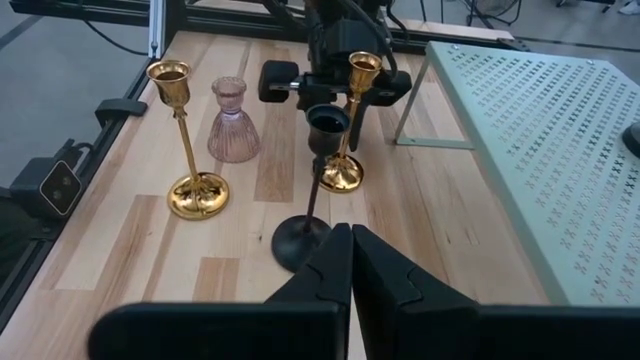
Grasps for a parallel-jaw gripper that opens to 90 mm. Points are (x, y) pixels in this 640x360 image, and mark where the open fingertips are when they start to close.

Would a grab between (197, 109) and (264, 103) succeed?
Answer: No

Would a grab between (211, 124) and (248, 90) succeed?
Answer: Yes

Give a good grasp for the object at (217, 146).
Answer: [[199, 111], [248, 91]]

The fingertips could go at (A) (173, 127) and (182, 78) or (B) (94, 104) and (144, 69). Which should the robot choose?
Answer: A

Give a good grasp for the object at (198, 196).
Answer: [[141, 106], [208, 97]]

